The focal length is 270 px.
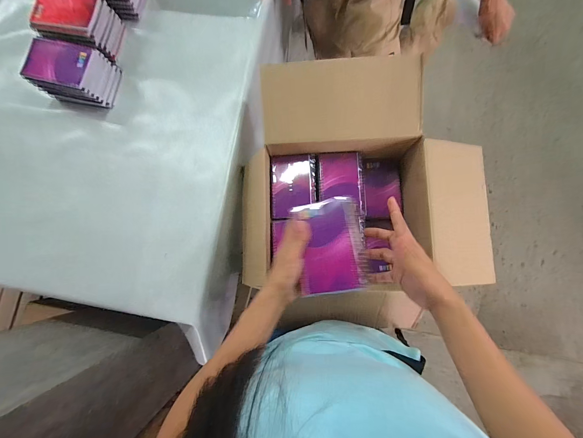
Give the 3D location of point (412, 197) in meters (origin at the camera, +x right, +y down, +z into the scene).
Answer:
(0.256, -0.045, 0.577)

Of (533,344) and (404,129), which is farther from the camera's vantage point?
(533,344)

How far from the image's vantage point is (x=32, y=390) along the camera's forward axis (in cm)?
45.5

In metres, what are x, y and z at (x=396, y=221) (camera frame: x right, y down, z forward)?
(0.153, 0.004, 0.397)

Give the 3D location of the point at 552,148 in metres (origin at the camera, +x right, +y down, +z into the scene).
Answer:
(1.523, -0.414, 1.590)

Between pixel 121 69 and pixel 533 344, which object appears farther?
pixel 533 344

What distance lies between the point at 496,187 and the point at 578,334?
896 mm

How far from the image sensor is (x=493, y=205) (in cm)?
148.8

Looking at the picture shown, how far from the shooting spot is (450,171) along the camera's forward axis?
516mm

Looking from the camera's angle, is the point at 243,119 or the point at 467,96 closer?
the point at 243,119

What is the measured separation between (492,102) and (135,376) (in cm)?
204.3

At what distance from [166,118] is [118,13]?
26.5 cm

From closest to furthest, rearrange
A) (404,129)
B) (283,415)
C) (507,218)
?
(283,415) < (404,129) < (507,218)

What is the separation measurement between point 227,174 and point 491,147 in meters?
1.564

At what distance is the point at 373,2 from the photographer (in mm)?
652

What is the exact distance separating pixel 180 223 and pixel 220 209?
8.8 cm

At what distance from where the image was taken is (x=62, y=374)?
51.3cm

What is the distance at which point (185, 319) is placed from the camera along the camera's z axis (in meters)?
0.540

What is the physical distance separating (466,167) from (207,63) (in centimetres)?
59.8

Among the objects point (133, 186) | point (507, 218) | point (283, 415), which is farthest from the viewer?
point (507, 218)

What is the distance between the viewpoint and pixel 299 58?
111.6 cm

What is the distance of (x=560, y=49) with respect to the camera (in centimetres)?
163.5

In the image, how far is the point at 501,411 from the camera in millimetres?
304
